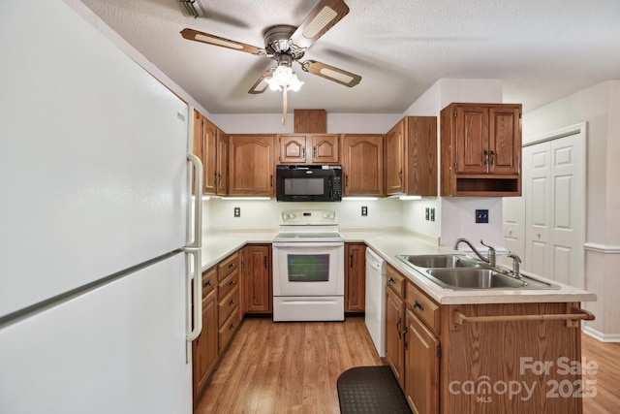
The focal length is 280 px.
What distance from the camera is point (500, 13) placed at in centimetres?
163

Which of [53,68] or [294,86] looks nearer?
[53,68]

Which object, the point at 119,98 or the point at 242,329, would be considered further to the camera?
the point at 242,329

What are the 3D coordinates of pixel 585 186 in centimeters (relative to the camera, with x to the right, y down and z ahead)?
(269, -20, 269)

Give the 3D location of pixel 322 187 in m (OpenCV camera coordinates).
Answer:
(0.14, -0.22, 3.15)

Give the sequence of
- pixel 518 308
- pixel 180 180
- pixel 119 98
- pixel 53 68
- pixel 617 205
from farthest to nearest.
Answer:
pixel 617 205 → pixel 518 308 → pixel 180 180 → pixel 119 98 → pixel 53 68

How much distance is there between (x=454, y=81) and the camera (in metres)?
2.49

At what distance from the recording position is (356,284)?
297 centimetres

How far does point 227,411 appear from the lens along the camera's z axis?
1690 mm

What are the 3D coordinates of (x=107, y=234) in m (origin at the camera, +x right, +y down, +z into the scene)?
(-0.46, 0.06, 0.63)

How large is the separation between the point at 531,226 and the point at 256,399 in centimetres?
357

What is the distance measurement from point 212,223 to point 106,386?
301cm

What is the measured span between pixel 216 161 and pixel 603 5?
9.97 feet

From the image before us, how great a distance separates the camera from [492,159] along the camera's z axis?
2.22 meters

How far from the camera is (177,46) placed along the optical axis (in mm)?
1982

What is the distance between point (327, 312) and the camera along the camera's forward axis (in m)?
2.90

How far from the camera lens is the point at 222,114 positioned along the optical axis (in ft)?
11.5

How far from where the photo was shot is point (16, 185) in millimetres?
434

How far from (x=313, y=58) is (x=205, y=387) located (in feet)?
8.34

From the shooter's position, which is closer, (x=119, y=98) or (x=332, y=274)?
(x=119, y=98)

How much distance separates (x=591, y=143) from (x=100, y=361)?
389cm

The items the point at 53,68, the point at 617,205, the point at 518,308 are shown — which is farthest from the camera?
the point at 617,205

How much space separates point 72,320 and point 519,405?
173 cm
